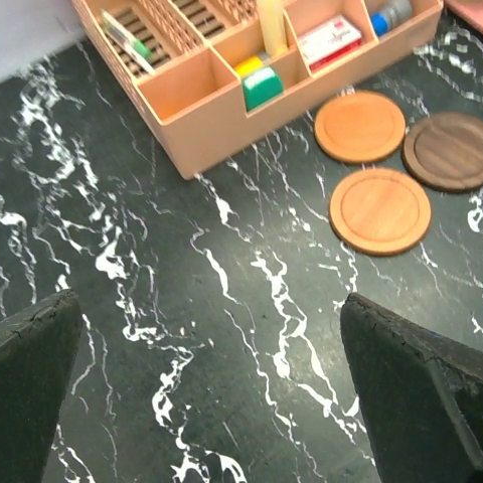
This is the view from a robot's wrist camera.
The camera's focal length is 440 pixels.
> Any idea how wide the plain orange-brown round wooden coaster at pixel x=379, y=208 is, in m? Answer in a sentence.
The estimated width of the plain orange-brown round wooden coaster at pixel x=379, y=208 is 0.089 metres.
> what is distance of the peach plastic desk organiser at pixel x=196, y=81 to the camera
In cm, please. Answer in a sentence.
Relative to the camera, the peach plastic desk organiser at pixel x=196, y=81 sits at a depth of 43.9 centimetres.
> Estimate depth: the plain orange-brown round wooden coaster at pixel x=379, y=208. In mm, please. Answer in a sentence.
Looking through the camera, the plain orange-brown round wooden coaster at pixel x=379, y=208 is about 400 millimetres away.
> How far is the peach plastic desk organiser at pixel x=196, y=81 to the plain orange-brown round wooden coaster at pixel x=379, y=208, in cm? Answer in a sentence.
The peach plastic desk organiser at pixel x=196, y=81 and the plain orange-brown round wooden coaster at pixel x=379, y=208 are 21.9 centimetres apart.
